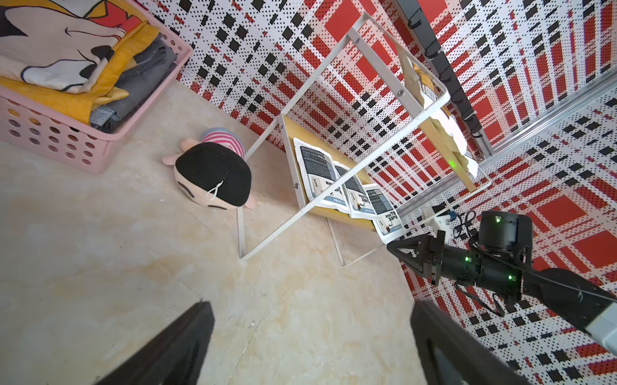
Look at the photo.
Move the jaws to point at the pink basket near (x=97, y=145): how far each way? I need it in centimeters. Reply in plain English.
The offset is 24.4 centimetres to the left and 2.0 centimetres up.
Is the yellow cloth near (x=74, y=105) to the gripper's left or to its right? Reply in plain English.
Easy: left.
How much up or down, in end-effector terms, separates the jaws' aim from the yellow cloth near (x=74, y=105)? I need it in centimeters. Reply in plain English.
Looks like 6.0 centimetres up.
Given the gripper's current pointing direction, how far ahead of the fingertips is the pink basket near (x=97, y=145)? I need it in centimeters. Reply in plain English.
Something like 18.0 centimetres.
